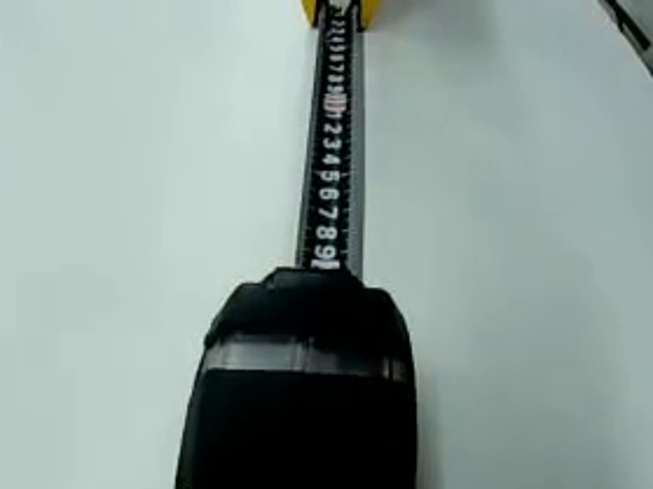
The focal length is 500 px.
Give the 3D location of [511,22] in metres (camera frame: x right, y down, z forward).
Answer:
(0.143, -0.177, 0.340)

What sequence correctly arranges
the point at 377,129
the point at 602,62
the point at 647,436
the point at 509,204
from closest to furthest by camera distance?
the point at 647,436
the point at 509,204
the point at 377,129
the point at 602,62

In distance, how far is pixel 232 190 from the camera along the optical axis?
9.01 inches

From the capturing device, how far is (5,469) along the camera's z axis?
149mm

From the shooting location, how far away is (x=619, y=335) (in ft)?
0.62

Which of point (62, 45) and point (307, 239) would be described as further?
point (62, 45)

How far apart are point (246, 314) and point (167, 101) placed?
21.5cm

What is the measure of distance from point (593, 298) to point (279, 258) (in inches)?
5.57

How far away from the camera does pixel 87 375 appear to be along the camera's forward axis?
0.17m

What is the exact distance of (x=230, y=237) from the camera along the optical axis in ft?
0.70

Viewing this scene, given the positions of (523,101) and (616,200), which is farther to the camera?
(523,101)

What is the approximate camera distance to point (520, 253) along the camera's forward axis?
21.2cm

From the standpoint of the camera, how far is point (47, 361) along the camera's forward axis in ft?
0.58

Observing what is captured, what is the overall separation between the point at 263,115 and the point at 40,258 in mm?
136

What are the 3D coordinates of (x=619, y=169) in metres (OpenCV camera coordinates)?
(0.169, -0.048, 0.249)

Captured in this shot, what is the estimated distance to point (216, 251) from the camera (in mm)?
209

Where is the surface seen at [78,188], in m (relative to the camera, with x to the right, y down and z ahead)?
(-0.126, -0.032, 0.230)

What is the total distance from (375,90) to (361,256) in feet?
0.38

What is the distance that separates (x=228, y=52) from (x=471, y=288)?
21.2cm

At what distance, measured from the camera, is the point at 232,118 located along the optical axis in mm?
259

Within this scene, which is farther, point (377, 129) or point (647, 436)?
point (377, 129)

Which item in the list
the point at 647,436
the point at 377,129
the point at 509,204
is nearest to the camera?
the point at 647,436

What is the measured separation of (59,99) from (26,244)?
0.390 ft
